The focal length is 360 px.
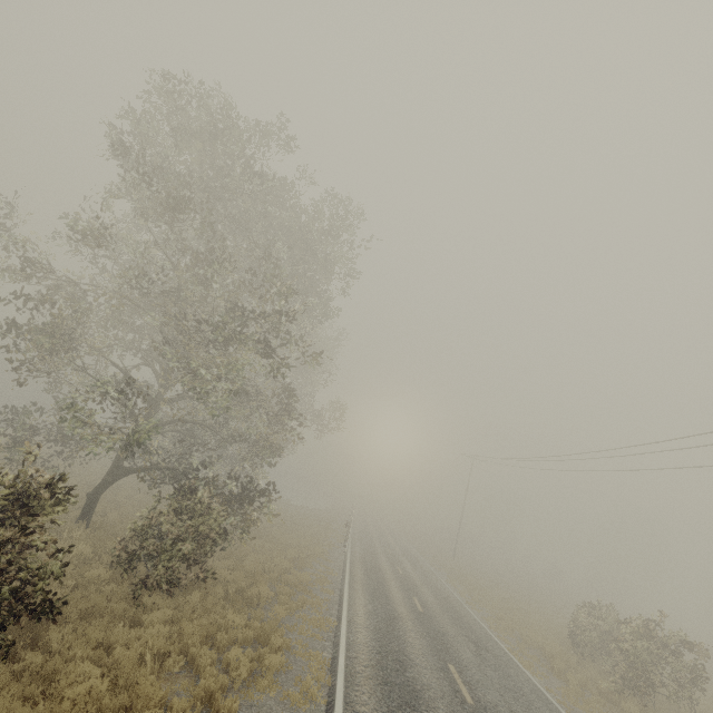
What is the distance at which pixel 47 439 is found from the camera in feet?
52.7

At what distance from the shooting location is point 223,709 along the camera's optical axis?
6598 millimetres

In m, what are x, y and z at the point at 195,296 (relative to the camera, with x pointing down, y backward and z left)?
(-2.28, -13.65, 6.16)

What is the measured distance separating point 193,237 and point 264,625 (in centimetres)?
1514

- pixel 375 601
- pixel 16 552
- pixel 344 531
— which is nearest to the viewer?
pixel 16 552

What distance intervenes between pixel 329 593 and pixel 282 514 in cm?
1915

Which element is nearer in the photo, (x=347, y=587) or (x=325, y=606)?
(x=325, y=606)

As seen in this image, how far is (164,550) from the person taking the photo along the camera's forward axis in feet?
32.9

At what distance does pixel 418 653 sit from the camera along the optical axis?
38.8 feet

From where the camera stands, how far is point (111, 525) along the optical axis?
1546 centimetres

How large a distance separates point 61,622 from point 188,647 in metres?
2.80

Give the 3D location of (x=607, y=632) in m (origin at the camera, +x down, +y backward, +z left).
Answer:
(13.70, -17.72, -12.49)

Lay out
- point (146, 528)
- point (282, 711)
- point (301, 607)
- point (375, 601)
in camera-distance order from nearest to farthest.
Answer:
1. point (282, 711)
2. point (146, 528)
3. point (301, 607)
4. point (375, 601)

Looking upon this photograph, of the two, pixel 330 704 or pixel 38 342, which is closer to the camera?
pixel 330 704

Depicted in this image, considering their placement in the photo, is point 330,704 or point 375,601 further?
point 375,601

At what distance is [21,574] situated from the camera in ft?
21.3

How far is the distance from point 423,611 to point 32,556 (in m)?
15.8

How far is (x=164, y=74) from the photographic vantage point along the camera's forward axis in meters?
11.3

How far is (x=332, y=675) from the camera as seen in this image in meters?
9.26

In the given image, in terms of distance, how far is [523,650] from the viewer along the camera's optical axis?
16750mm

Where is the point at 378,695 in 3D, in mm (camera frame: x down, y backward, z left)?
(8319, -8742, -533)

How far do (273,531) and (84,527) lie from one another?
42.1ft
